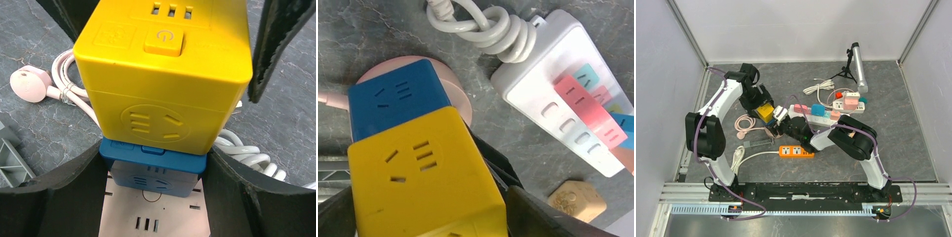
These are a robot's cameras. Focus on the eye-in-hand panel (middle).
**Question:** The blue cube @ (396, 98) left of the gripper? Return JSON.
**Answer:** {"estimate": true}

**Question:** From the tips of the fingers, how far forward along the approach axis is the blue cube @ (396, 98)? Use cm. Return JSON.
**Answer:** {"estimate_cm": 5.0}

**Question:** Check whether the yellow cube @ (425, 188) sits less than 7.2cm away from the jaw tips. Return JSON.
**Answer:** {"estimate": true}

